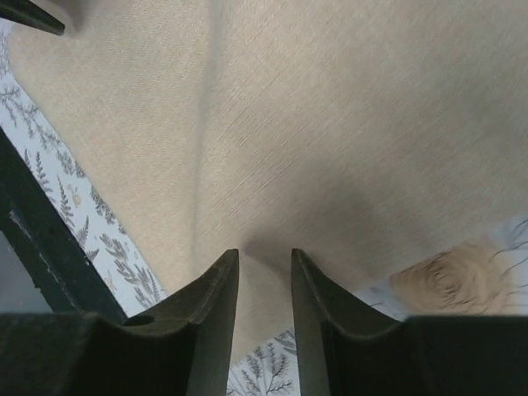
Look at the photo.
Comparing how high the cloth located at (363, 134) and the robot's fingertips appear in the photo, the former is higher.
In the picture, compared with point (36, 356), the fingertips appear higher.
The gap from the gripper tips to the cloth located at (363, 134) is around 6.6 cm.
